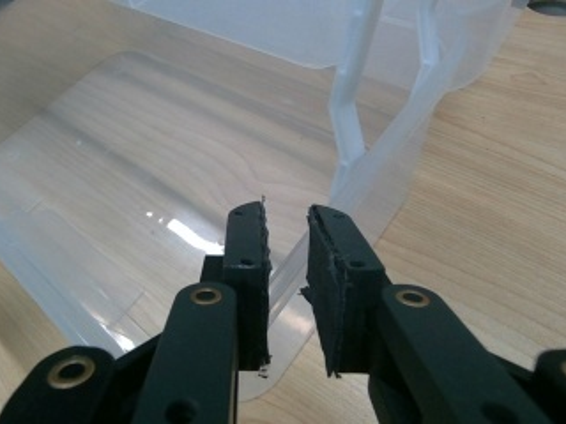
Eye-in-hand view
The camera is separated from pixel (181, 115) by twelve inches.
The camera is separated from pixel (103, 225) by ten inches.
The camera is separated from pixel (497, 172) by nine inches.
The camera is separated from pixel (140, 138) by eleven inches.
